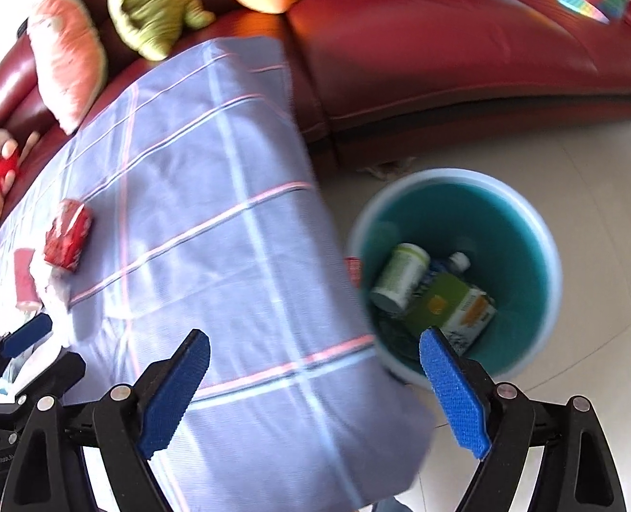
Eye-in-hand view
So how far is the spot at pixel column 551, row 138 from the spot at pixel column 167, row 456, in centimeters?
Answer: 122.1 centimeters
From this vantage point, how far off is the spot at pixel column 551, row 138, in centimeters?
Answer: 70.7 centimeters
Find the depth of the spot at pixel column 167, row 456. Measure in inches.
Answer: 8.0 inches
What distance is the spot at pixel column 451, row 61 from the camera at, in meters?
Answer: 0.406 meters
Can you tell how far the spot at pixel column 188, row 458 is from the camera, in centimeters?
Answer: 19.8 centimeters
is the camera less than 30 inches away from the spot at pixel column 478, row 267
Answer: yes
